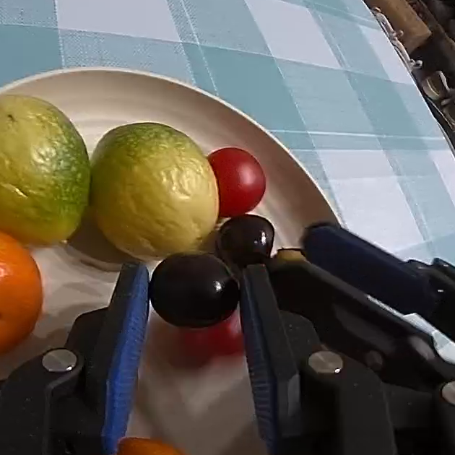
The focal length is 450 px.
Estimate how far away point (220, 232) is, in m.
0.21
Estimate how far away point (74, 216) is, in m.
0.16
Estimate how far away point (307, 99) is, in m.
0.33
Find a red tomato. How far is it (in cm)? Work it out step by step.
Position in the image: (237, 170)
Edges: (232, 147), (245, 212)
Size in the image = √((245 - 232)² + (212 - 147)²) = 66 px
True size ≈ 3.2 cm
Depth = focal length × true size / size in the image = 450 × 3.2 / 66 = 21.8 cm
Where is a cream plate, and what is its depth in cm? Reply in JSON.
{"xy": [193, 408], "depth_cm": 17.0}
